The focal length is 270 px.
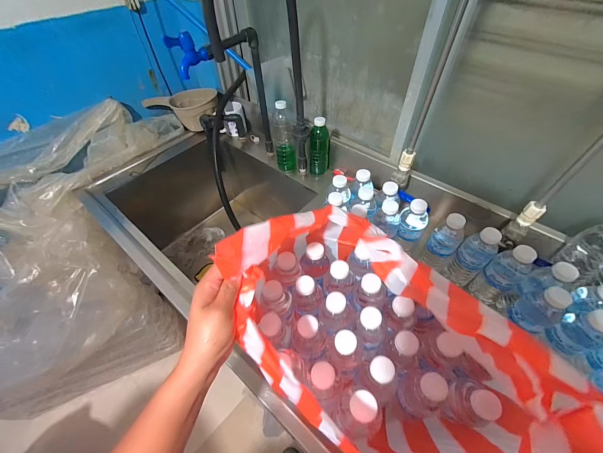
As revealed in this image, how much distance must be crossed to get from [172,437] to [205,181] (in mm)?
1025

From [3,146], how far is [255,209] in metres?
0.836

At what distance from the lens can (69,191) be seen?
0.866 m

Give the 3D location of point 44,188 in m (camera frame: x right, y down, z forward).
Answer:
(-0.813, -0.120, 0.848)

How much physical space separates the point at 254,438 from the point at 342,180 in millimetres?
1157

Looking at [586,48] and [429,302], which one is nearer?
[429,302]

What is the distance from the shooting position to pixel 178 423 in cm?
27.2

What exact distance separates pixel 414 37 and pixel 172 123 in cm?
90.0

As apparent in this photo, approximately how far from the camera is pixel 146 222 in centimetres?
101.7

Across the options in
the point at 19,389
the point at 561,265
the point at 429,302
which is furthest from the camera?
the point at 19,389

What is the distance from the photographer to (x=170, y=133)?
3.479 feet

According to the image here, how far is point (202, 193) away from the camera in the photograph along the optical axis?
3.869 ft

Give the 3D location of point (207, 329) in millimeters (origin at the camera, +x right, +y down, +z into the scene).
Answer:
(-95, 105, 272)

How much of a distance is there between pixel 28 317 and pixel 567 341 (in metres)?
1.426

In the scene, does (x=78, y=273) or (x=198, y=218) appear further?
(x=198, y=218)

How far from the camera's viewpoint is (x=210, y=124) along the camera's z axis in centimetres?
96.2

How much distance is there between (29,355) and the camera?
0.920 meters

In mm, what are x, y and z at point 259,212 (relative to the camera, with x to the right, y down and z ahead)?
(-189, -64, 1221)

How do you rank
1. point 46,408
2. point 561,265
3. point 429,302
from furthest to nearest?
point 46,408 > point 561,265 > point 429,302

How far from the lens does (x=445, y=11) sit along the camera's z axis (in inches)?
21.02

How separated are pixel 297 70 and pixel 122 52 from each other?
755 mm

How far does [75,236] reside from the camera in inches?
33.81

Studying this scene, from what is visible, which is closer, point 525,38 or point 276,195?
point 525,38
